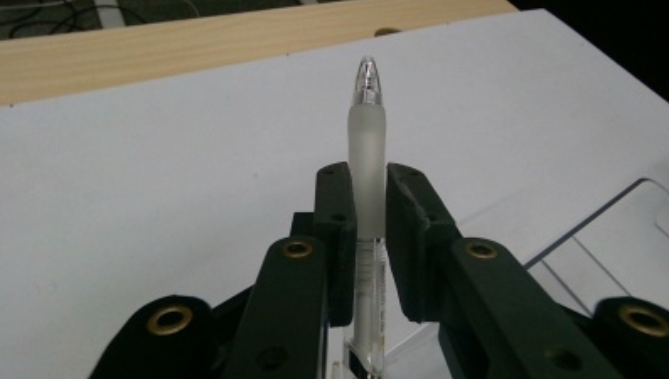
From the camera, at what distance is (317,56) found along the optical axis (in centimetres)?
32.4

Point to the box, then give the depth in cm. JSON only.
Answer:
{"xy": [610, 234], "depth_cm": 27.8}

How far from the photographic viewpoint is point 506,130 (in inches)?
12.69

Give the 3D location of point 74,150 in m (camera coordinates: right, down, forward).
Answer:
(-0.161, -0.024, 0.229)

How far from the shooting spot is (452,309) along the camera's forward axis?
0.244ft

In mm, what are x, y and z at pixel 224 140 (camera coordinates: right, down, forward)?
(-75, -34, 254)

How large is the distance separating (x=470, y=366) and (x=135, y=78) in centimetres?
32.3

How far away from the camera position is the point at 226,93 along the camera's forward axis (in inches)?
10.99

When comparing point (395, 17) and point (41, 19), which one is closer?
point (395, 17)

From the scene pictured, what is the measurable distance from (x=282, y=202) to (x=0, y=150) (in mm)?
168

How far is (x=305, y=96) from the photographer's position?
29.2cm

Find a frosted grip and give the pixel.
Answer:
(368, 132)

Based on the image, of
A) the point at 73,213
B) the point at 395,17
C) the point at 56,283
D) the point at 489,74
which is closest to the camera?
the point at 56,283

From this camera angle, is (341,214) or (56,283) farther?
(56,283)

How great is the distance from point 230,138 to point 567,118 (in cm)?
31.9

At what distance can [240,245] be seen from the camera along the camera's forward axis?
21.3 centimetres

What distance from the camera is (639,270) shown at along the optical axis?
264 mm

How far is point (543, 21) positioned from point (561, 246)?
0.347 meters

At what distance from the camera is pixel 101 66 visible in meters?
0.301
